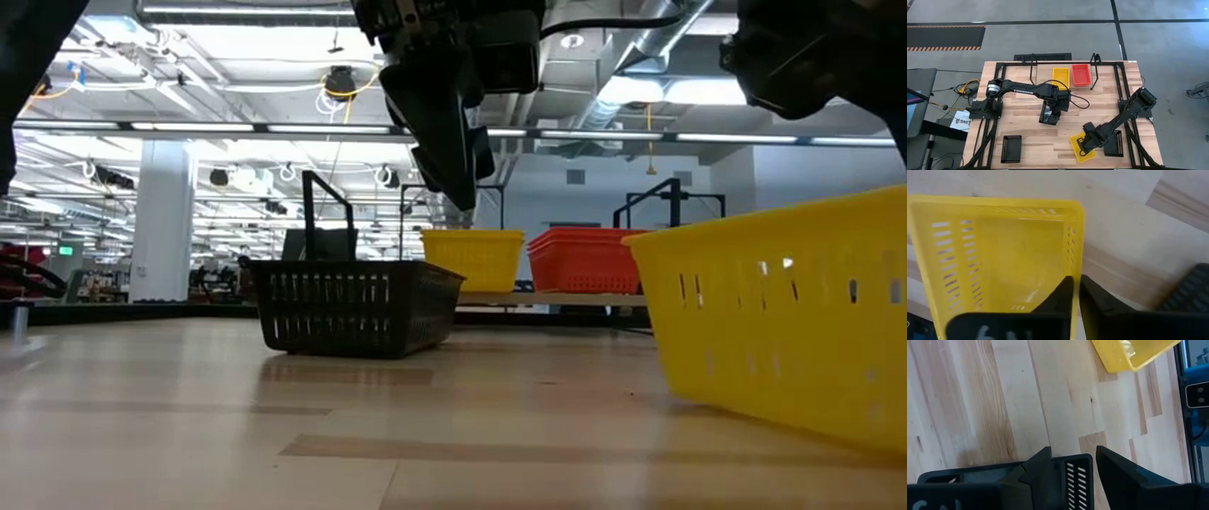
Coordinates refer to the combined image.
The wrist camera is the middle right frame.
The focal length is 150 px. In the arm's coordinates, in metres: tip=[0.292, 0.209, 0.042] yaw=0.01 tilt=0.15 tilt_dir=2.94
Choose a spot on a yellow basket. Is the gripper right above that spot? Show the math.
Yellow basket: pixel (1001, 255)
Where the gripper would land: (1074, 281)
Gap right in the image ≈ -0.081 m
Gap up in the image ≈ 0.000 m
Image right, in the arm's axes = (cos(yaw), sin(yaw)) = (cos(0.01), sin(0.01)) = (1.000, 0.010)
Image up, in the arm's axes = (-sin(yaw), cos(yaw)) = (-0.010, 1.000)
Move = gap right * image right + gap up * image up = -0.081 * (1.000, 0.010) + 0.000 * (-0.010, 1.000) = (-0.081, -0.001) m
New position = tip + move = (0.292, 0.209) + (-0.081, -0.001) = (0.211, 0.208) m
Length of the move = sqrt((-0.081)^2 + (-0.001)^2) = 0.081 m
Lined up (within 0.02 m)? 0.081 >= 0.02, so no
